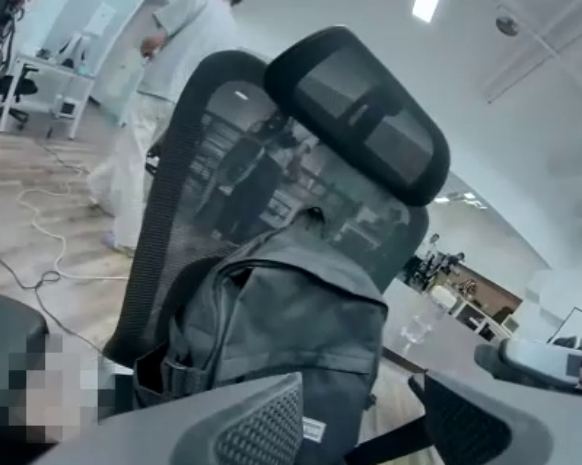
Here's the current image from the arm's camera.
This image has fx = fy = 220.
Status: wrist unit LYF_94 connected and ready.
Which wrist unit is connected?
The connected wrist unit is LYF_94.

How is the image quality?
Slightly soft, with a pixelated patch at lower left.

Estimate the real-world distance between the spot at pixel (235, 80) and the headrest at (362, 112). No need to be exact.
Approximately 201 millimeters.

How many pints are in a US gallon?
Eight pints.

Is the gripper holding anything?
No, there is nothing held between the gripper's jaws.

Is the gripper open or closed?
It's open.

